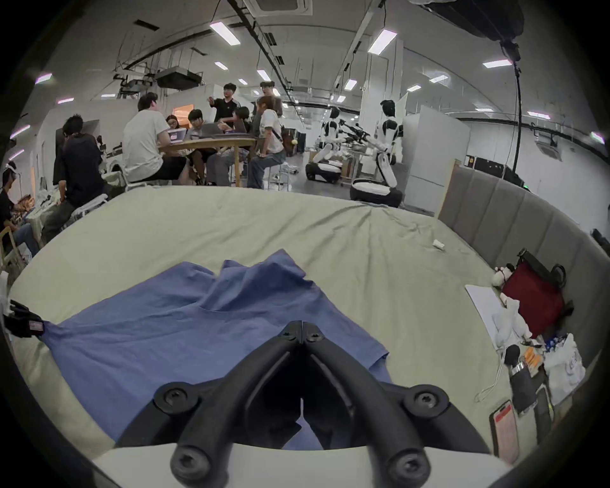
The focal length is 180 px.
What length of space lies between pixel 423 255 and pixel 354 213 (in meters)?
0.324

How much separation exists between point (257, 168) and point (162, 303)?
187.8 cm

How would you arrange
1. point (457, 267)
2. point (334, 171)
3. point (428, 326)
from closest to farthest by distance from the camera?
1. point (428, 326)
2. point (457, 267)
3. point (334, 171)

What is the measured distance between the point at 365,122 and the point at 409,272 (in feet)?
18.839

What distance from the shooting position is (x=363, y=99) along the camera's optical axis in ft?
13.969

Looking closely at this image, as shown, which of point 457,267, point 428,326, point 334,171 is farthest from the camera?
point 334,171

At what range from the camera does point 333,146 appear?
10.395 feet

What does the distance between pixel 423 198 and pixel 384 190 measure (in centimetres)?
104.6

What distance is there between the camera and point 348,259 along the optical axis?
1.409ft

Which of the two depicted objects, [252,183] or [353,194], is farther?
[353,194]

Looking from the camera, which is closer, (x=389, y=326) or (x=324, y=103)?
(x=389, y=326)

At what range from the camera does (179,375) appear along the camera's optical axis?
15.2 cm

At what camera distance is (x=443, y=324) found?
269 millimetres

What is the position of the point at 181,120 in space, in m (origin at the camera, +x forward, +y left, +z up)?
(4.795, 4.737, 4.754)

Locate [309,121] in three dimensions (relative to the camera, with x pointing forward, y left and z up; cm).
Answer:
(670.5, -19.7, 535.2)

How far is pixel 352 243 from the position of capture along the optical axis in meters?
0.499

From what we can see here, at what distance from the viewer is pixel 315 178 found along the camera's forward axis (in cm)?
340.8

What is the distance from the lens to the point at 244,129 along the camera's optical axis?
1.531 m

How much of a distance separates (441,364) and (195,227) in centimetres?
66.9

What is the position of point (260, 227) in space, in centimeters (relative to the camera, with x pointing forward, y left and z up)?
(51.5, 13.0, 4.7)

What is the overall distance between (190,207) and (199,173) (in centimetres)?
211.6

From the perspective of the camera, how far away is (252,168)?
1.821 meters

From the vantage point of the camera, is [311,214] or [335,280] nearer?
[335,280]
